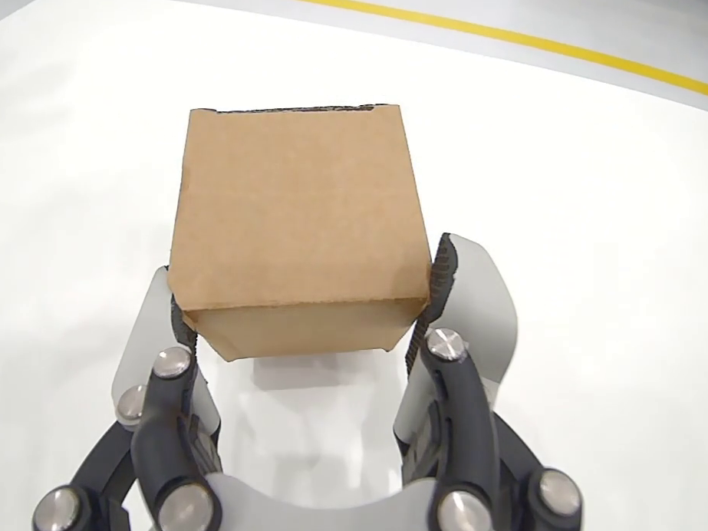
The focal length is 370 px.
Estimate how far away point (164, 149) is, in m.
0.307
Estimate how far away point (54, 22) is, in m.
0.438
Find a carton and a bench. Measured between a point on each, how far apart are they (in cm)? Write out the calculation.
Carton: pixel (298, 212), depth: about 12.4 cm
Bench: pixel (11, 181), depth: about 29.5 cm
Gap in the image plane: about 25.8 cm
Depth gap = 29.5 - 12.4 = 17.1 cm
Total distance = sqrt(gap in the image plane^2 + depth gap^2) = sqrt(25.8^2 + 17.1^2) = 31.0 cm
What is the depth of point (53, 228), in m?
0.267
